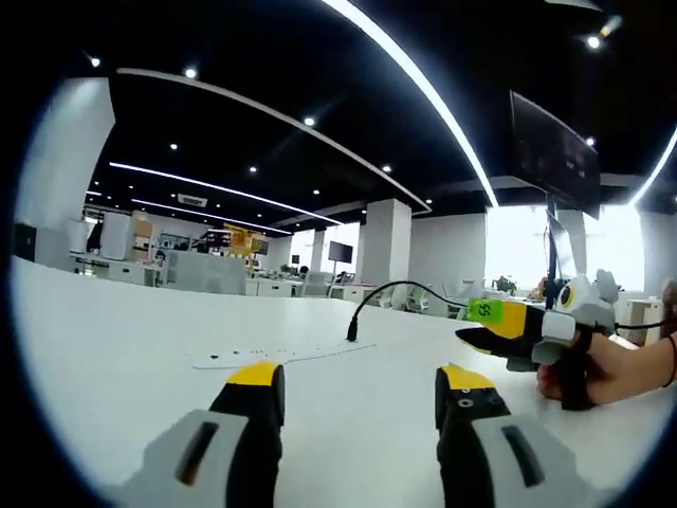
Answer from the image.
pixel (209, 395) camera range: 13.5 cm
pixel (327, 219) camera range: 602.3 cm
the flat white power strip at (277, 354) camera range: 27.2 cm
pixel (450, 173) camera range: 347.0 cm
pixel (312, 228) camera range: 635.5 cm
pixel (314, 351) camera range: 30.7 cm
